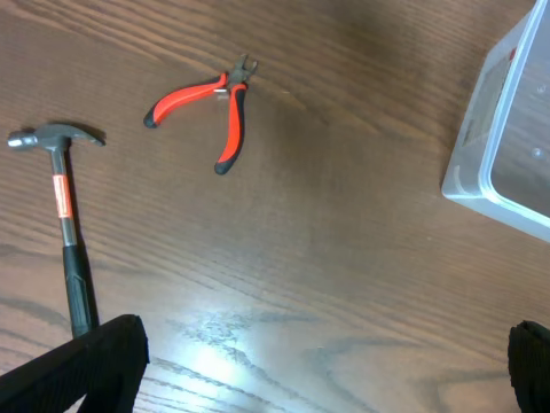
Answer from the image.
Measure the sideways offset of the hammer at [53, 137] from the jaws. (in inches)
left by 9.0 in
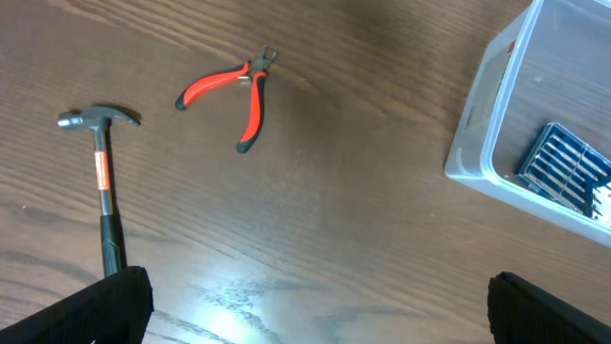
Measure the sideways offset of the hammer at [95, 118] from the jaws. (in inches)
left by 8.3 in
